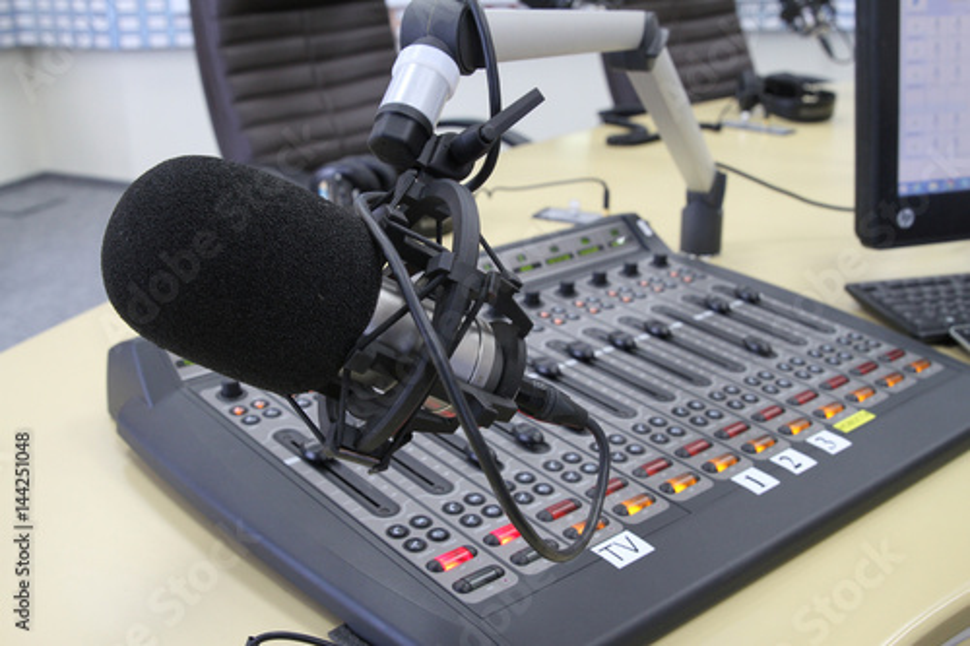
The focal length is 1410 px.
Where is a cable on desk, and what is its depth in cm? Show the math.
Pixel: (784, 191)
Opposite edges: (714, 163), (852, 212)
Apparent size = √((852 − 714)² + (212 − 163)²) = 146 px
Actual size ≈ 17.0 cm
Distance from the camera = focal length × actual size ÷ apparent size = 1410 × 17.0 ÷ 146 = 164.2 cm
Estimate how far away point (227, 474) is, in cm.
93.1
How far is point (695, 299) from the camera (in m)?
1.21
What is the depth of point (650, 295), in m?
1.23
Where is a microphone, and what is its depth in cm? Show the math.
Pixel: (319, 317)
Opposite edges: (121, 204), (606, 480)
Apparent size = √((606 − 121)² + (480 − 204)²) = 558 px
Actual size ≈ 28.3 cm
Distance from the camera = focal length × actual size ÷ apparent size = 1410 × 28.3 ÷ 558 = 71.5 cm
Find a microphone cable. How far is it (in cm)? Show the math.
Pixel: (468, 416)
Opposite edges: (355, 202), (581, 551)
Apparent size = √((581 − 355)² + (551 − 202)²) = 416 px
Actual size ≈ 20.9 cm
Distance from the camera = focal length × actual size ÷ apparent size = 1410 × 20.9 ÷ 416 = 70.8 cm
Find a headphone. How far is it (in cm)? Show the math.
Pixel: (786, 96)
Opposite edges: (738, 88), (835, 105)
Apparent size = √((835 − 738)² + (105 − 88)²) = 98 px
Actual size ≈ 15.4 cm
Distance from the camera = focal length × actual size ÷ apparent size = 1410 × 15.4 ÷ 98 = 221.6 cm
